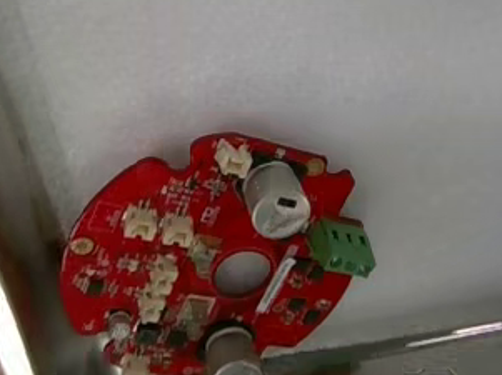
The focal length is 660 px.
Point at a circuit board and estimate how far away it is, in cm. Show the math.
Pixel: (152, 257)
Opposite edges: (63, 304), (341, 210)
Apparent span = √((341 − 63)² + (304 − 210)²) = 293 px
Real span ≈ 8.7 cm
Distance = focal length × real span ÷ apparent span = 660 × 8.7 ÷ 293 = 19.6 cm
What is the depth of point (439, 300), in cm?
22.4
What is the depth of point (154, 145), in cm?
18.9
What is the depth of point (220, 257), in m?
0.195
